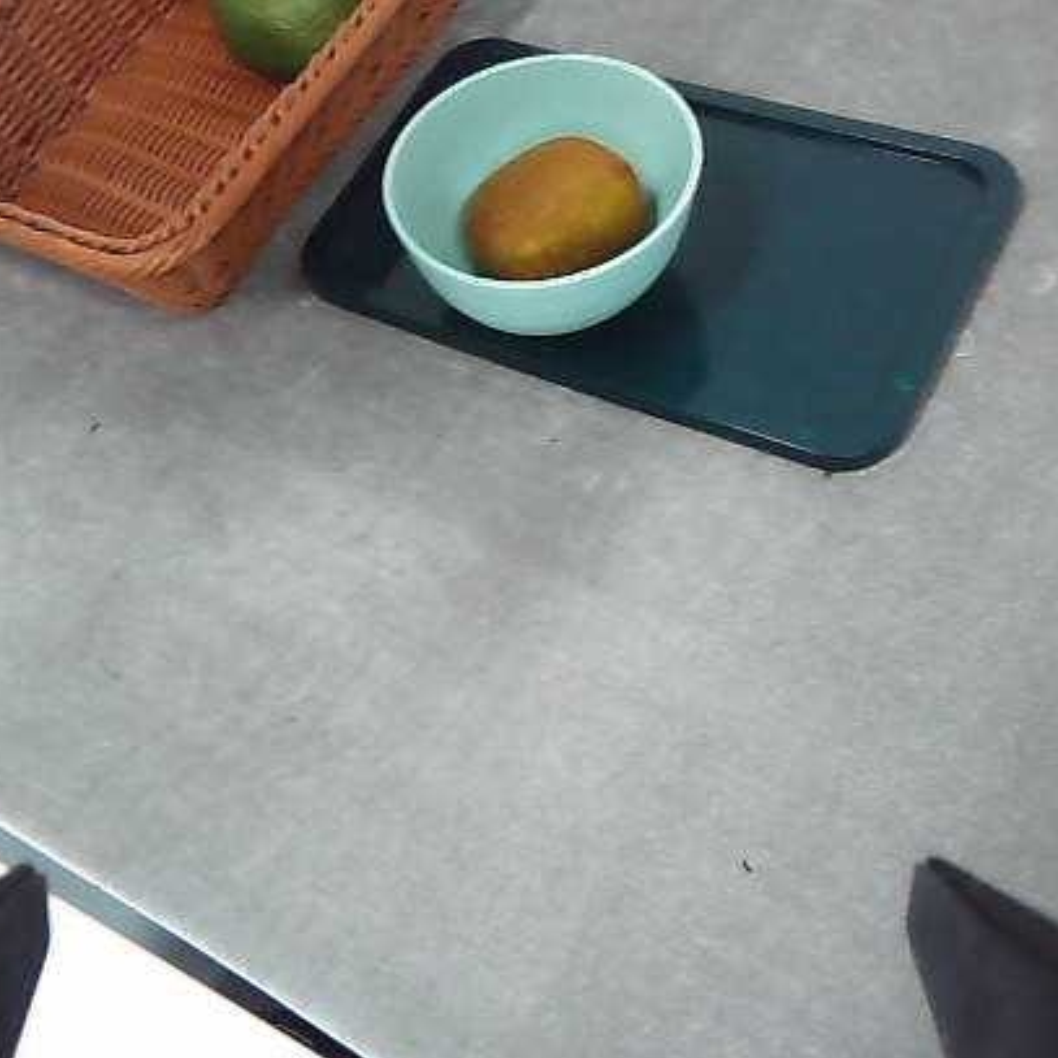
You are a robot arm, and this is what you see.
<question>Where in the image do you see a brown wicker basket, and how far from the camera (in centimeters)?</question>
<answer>(123,128), 57 centimeters</answer>
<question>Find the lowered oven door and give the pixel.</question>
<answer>not in view</answer>
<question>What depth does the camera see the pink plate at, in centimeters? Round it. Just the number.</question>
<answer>no pink plate in view</answer>
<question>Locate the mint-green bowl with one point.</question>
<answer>(510,115)</answer>
